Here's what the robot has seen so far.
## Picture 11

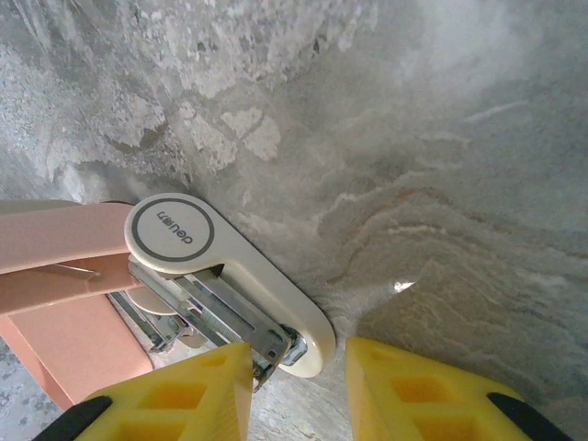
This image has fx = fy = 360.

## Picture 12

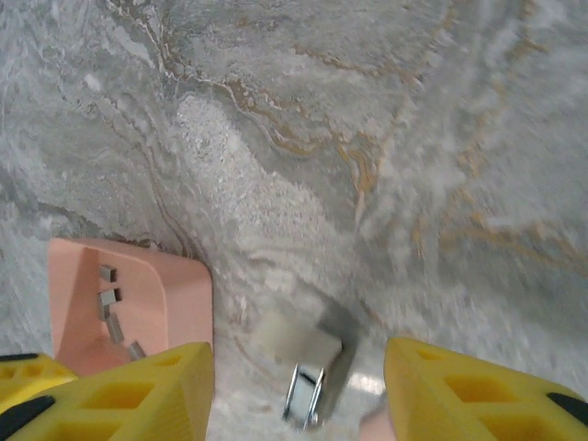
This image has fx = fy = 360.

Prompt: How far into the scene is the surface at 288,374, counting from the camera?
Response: 22.2 cm

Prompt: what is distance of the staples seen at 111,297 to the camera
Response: 33.3 cm

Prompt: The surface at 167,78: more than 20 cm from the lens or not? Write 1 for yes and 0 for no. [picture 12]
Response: 1

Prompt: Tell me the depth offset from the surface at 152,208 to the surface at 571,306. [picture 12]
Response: -15.9 cm

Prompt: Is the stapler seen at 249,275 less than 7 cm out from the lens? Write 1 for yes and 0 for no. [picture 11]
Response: 0

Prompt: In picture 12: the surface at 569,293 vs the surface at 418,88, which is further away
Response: the surface at 418,88

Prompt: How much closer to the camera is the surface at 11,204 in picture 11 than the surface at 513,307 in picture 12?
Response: 3.7 cm

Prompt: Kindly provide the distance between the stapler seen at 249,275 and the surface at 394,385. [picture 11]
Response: 4.4 cm

